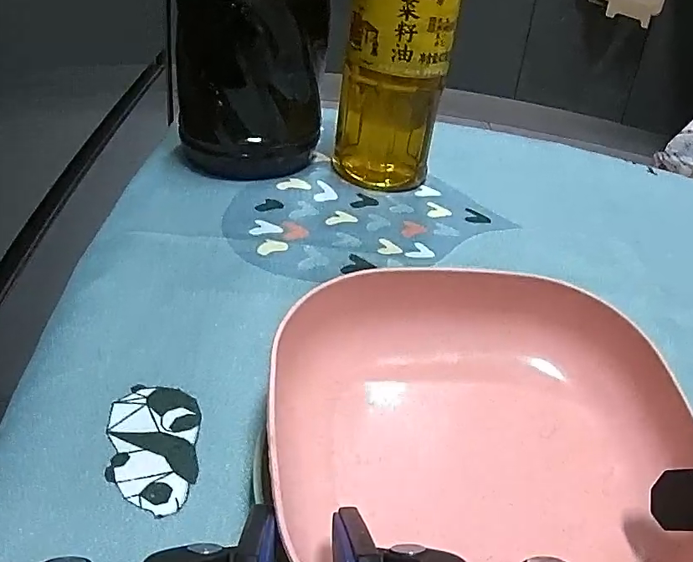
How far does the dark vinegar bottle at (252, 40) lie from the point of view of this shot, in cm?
The depth is 28.3 cm.
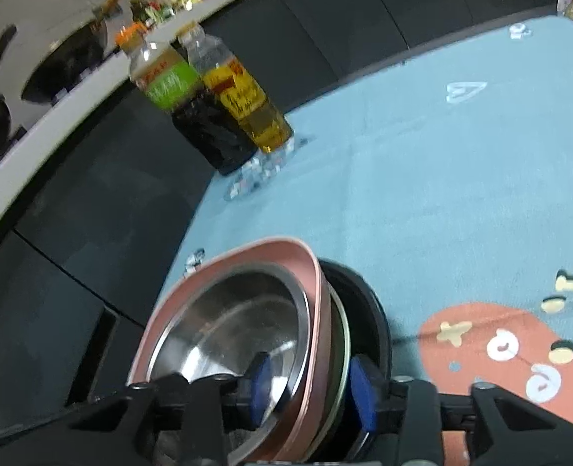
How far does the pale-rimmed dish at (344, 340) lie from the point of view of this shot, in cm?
The depth is 14.0 cm.
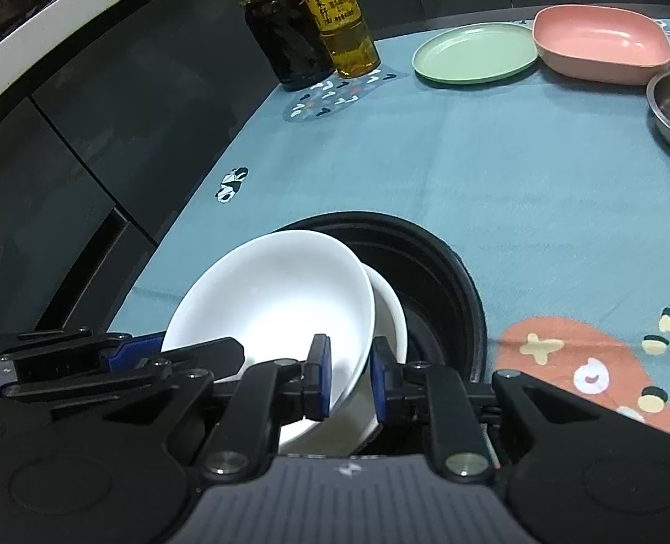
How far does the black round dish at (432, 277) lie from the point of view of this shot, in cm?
The depth is 18.9 cm.
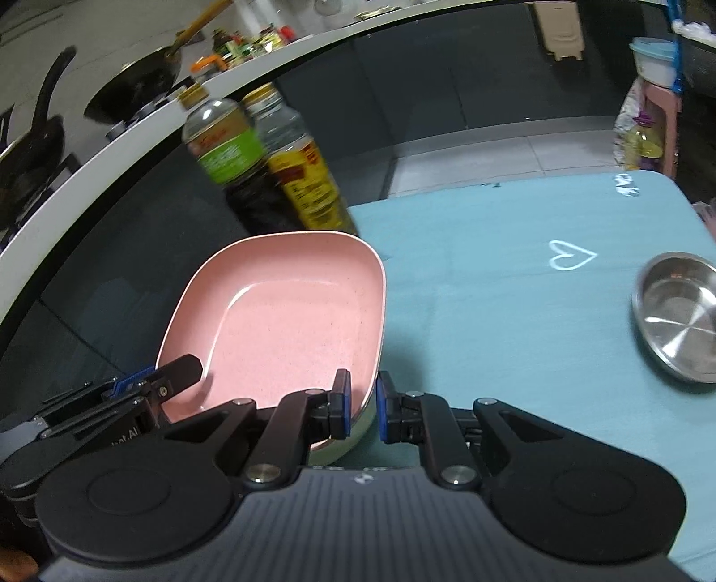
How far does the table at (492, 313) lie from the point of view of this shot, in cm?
The depth is 26.3 cm.
